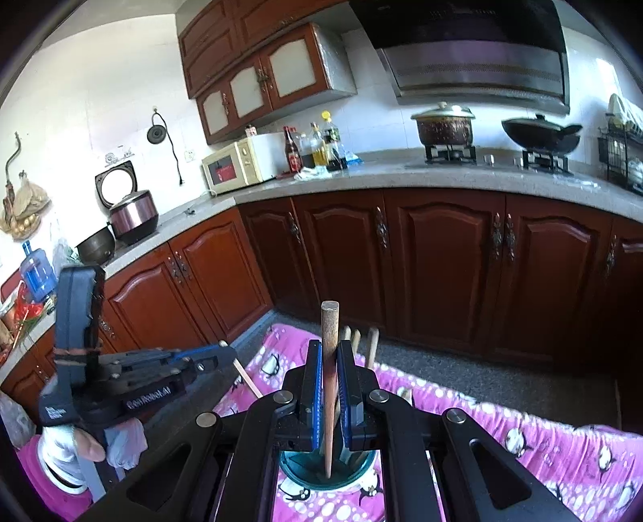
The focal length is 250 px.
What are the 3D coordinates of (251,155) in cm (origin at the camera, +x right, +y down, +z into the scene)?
(-40.5, -72.8, 121.0)

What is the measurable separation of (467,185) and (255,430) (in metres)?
0.741

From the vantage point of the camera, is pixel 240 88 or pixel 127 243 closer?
pixel 127 243

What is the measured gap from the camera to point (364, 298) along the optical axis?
107.8 centimetres

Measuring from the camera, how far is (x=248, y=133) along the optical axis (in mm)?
1191

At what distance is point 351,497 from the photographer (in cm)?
25.6

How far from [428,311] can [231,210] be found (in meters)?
1.053

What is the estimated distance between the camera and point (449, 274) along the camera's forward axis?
2.569 feet

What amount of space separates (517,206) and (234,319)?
138.5 cm

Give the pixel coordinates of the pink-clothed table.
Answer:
[523, 422]

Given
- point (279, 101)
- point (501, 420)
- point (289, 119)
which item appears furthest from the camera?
point (289, 119)

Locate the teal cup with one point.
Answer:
(328, 474)

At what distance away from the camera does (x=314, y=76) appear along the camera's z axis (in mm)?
849

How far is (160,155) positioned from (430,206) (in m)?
1.601

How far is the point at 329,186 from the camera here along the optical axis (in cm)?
84.4

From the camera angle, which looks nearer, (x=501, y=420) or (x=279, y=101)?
(x=501, y=420)

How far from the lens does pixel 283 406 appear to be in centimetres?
7.5

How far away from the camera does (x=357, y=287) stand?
42.02 inches

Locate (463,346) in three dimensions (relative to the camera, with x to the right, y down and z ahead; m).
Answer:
(0.585, 0.254, 0.902)
